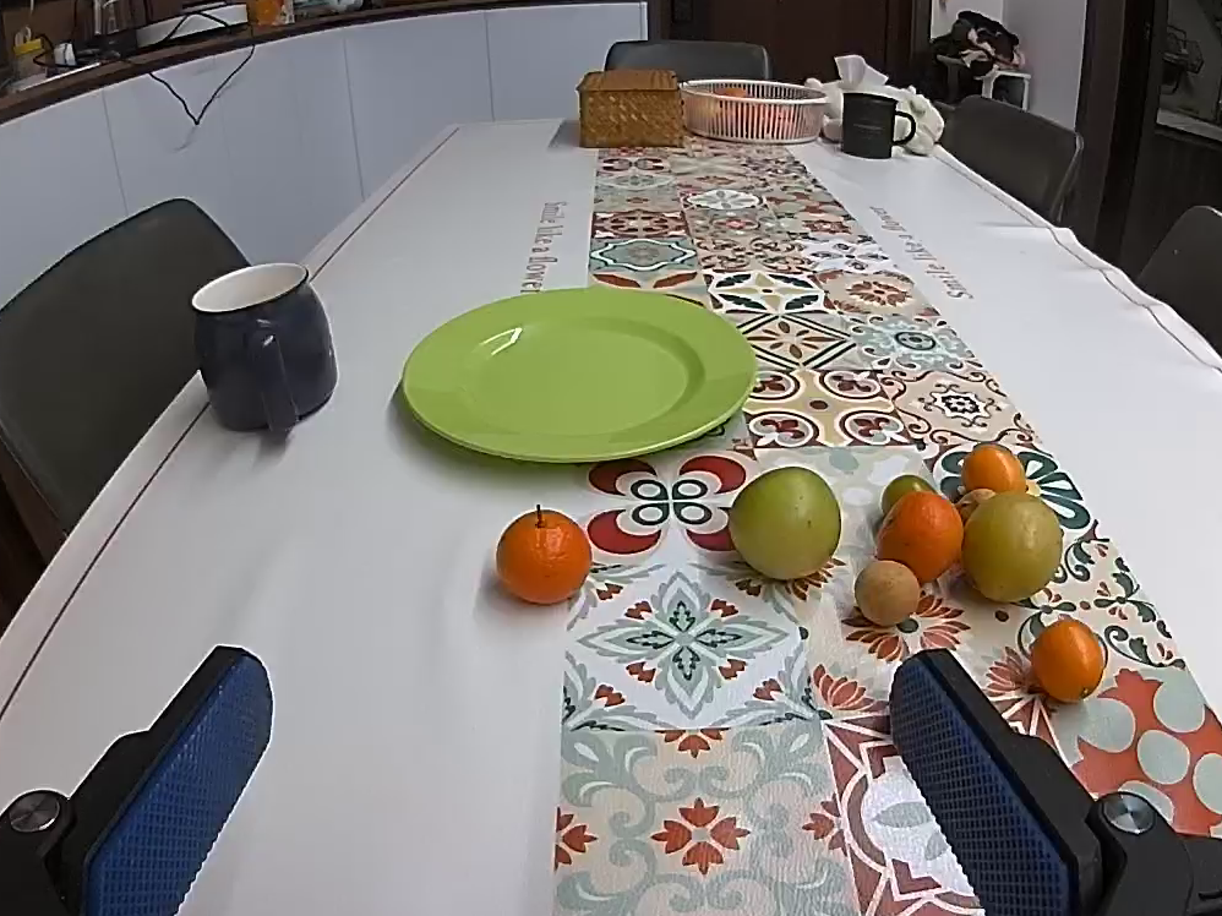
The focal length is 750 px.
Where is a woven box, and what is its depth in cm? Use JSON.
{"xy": [628, 103], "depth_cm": 105.1}
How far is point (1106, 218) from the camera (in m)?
1.763
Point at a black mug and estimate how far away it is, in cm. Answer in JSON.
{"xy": [871, 124], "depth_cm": 102.0}
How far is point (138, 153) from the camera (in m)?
1.059
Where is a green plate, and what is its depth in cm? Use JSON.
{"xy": [576, 372], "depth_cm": 48.7}
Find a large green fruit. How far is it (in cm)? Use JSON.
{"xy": [784, 522], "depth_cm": 30.6}
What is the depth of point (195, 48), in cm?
117.6
